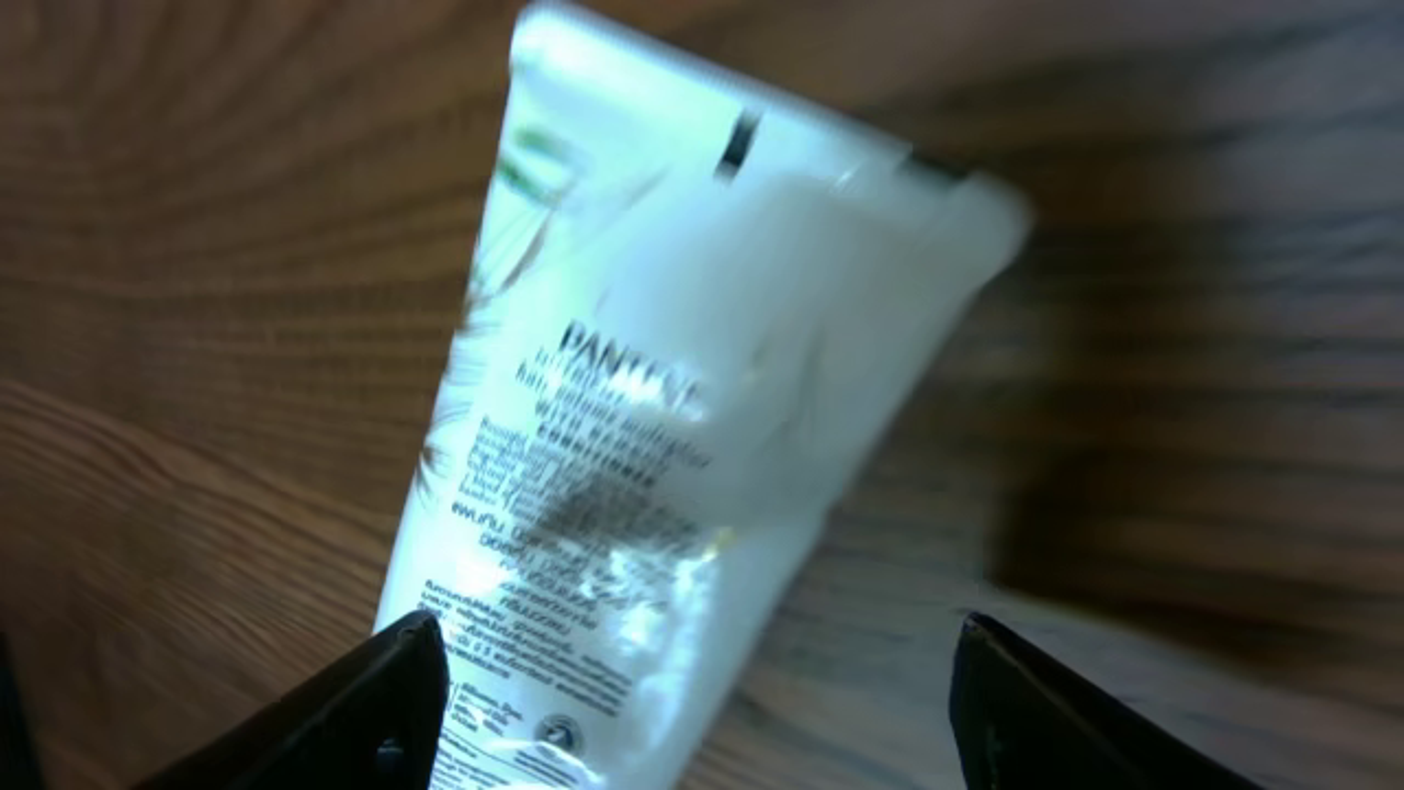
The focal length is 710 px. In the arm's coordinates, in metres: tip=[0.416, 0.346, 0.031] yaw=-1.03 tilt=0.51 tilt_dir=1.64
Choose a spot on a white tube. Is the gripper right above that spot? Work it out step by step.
White tube: pixel (725, 286)
Spot straight below the gripper: (752, 589)
Error right in the image ≈ -0.002 m
Error up in the image ≈ 0.048 m
Image right, in the arm's axes = (cos(yaw), sin(yaw)) = (cos(-1.03), sin(-1.03)) = (0.515, -0.857)
Image up, in the arm's axes = (-sin(yaw), cos(yaw)) = (0.857, 0.515)
Move = error right × image right + error up × image up = -0.002 × (0.515, -0.857) + 0.048 × (0.857, 0.515) = (0.040, 0.026) m
Goal = tip + move = (0.416, 0.346) + (0.040, 0.026) = (0.456, 0.372) m
Length of the move = √(0.040² + 0.026²) = 0.048 m
Lined up (within 0.02 m)? 0.048 ≥ 0.02, so no
